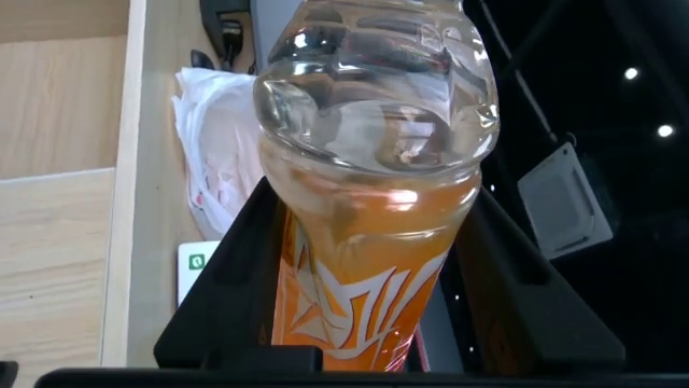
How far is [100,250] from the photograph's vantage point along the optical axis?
287 mm

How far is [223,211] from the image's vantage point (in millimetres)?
490

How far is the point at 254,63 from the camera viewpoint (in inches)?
37.89

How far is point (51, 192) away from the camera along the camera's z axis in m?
0.275

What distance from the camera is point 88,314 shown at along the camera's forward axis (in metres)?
0.265

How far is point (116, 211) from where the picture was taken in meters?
0.309

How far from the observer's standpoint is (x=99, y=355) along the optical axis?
259 mm
